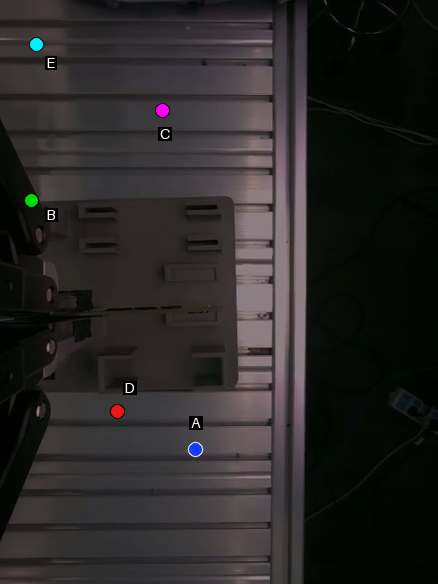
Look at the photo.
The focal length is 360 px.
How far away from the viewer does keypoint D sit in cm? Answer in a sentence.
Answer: Keypoint D sits about 39.9cm away.
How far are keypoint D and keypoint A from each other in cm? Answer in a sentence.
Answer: My estimate is 9.7cm.
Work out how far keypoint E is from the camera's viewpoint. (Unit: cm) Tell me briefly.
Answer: 38.8cm or so.
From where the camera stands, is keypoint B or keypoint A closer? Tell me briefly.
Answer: Keypoint B.
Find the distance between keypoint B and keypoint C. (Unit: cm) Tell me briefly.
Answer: Somewhere around 34.0cm.
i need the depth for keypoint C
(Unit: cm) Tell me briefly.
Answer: Looks like 39.3cm.
